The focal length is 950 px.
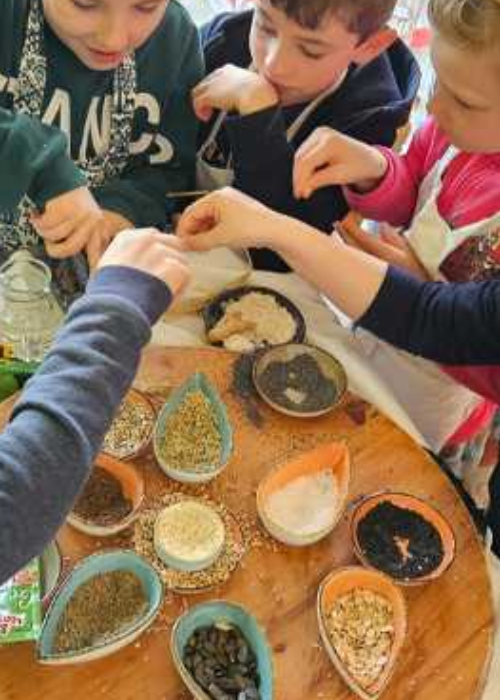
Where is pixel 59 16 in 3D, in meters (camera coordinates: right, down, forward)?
(-0.27, -0.48, 1.35)

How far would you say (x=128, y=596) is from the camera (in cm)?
99

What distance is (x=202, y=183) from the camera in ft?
5.39

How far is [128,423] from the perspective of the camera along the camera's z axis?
3.76 ft

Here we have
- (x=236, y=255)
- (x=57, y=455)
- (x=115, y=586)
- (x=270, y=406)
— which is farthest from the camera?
(x=236, y=255)

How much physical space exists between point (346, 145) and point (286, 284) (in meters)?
0.30

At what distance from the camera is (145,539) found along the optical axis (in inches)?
41.2

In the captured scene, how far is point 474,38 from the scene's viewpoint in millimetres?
1352

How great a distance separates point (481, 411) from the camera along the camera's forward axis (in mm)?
1842

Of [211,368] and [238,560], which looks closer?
[238,560]

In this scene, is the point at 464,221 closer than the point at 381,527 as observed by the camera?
No

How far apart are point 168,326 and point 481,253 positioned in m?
0.53

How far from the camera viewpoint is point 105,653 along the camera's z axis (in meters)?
0.93

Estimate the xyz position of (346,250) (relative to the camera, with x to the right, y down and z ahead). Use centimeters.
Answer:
(14, -15, 138)

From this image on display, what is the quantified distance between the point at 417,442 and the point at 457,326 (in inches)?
8.8

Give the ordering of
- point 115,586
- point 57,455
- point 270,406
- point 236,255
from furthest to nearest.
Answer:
1. point 236,255
2. point 270,406
3. point 115,586
4. point 57,455

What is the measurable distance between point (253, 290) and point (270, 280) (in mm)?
53

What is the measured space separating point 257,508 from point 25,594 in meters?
0.27

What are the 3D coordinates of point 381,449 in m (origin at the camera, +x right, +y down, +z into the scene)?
(0.16, 0.12, 1.19)

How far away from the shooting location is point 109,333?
0.92 metres

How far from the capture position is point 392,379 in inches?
66.1

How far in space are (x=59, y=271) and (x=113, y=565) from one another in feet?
1.68

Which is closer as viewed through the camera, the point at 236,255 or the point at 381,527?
the point at 381,527
